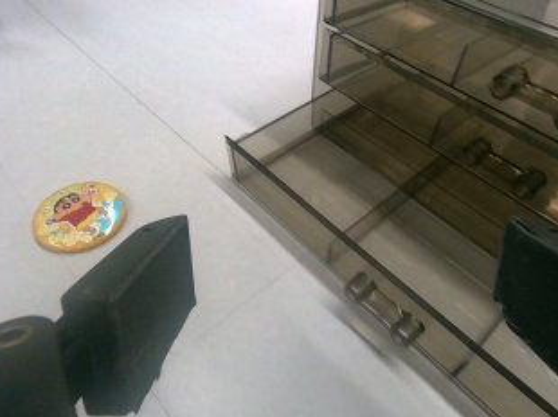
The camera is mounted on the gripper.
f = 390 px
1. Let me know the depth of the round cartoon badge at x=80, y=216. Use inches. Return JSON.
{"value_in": 7.6}
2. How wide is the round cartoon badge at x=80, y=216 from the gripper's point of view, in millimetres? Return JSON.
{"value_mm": 43}
